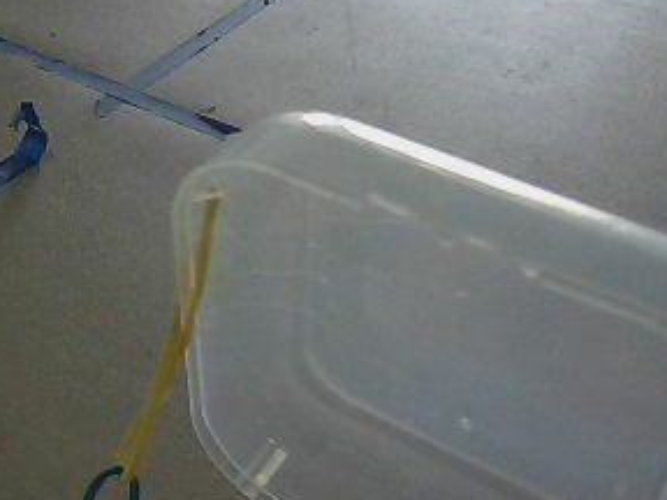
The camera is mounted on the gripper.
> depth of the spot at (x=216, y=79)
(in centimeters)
The camera is 46.7 cm from the spot at (x=216, y=79).
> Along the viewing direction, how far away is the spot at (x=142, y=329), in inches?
Approximately 13.3 in.
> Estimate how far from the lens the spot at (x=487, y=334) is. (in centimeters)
Looks like 26.2 cm.
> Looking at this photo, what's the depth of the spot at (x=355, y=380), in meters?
I'd estimate 0.274 m.
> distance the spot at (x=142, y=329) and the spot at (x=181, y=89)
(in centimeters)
Approximately 15.4 cm.
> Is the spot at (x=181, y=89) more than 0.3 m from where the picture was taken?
yes
